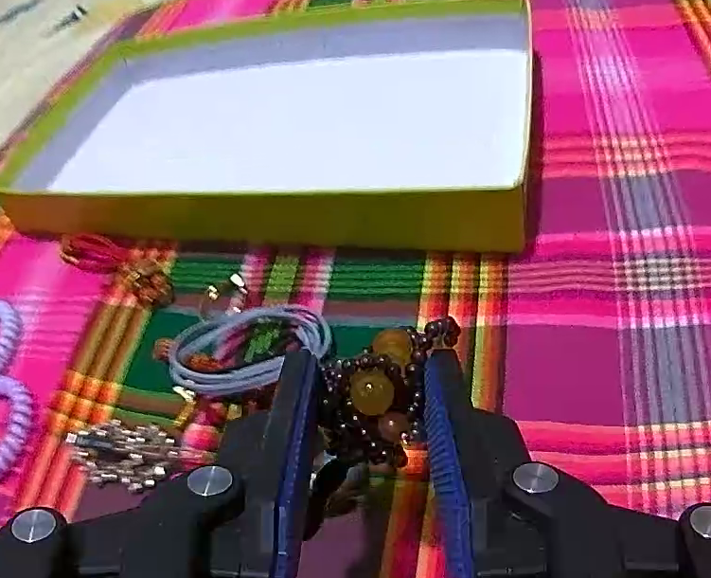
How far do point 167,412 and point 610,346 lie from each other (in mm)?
156

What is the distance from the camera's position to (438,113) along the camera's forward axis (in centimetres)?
27.3

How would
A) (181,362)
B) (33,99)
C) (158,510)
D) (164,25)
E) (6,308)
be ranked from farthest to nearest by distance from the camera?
(33,99) → (164,25) → (6,308) → (181,362) → (158,510)

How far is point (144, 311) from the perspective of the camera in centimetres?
23.8

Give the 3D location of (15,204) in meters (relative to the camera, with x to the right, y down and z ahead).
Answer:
(-0.183, -0.041, 0.274)

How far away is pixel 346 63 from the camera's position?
0.321 metres

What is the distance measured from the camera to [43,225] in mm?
281

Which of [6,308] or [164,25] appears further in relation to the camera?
[164,25]

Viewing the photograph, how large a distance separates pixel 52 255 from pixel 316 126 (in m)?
0.155

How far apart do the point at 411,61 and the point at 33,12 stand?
90.5cm

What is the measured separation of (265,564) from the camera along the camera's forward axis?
6.8 centimetres

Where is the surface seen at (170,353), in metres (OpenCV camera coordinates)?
(-0.066, 0.024, 0.202)

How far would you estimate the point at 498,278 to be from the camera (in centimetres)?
20.7

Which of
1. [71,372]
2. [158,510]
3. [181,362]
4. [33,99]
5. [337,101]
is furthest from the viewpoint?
[33,99]

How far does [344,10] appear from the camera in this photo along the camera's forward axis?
12.00 inches

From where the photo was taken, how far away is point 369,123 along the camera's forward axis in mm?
279

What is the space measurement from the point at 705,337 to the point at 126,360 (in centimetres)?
21.6

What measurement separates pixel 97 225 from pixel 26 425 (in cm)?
10.6

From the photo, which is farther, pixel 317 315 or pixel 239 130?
pixel 239 130

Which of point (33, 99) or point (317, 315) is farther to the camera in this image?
point (33, 99)

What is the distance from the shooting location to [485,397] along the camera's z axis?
0.589 feet

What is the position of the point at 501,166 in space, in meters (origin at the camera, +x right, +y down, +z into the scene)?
(0.063, -0.052, 0.241)

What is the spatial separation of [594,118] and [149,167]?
0.763 ft
